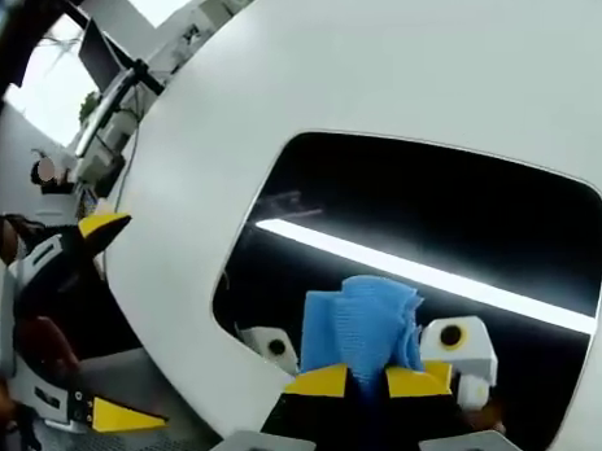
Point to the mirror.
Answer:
(467, 219)

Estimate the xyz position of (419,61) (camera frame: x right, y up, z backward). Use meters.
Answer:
(0.098, 0.151, -0.198)

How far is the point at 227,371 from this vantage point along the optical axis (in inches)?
6.80

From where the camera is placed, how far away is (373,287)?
0.386 feet

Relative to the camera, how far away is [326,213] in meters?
0.173

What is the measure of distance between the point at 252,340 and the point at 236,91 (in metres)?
0.307

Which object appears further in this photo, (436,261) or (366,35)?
(366,35)

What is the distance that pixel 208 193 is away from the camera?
25.9 cm

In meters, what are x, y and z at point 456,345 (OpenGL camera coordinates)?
(0.072, -0.057, -0.106)

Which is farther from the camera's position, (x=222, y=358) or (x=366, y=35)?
(x=366, y=35)

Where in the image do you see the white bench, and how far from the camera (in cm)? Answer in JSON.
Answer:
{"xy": [441, 44], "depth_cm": 19.5}

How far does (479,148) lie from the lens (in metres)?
0.142

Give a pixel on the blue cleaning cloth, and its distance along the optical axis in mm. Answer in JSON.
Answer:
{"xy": [361, 323], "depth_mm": 108}

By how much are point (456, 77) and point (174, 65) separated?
5145 mm

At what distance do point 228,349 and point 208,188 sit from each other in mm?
155

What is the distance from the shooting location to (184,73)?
0.557m

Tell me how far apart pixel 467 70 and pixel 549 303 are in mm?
190

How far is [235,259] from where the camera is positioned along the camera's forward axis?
0.198 m

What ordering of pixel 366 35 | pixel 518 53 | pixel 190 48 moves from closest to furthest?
pixel 518 53, pixel 366 35, pixel 190 48

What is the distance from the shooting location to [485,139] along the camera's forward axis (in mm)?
142
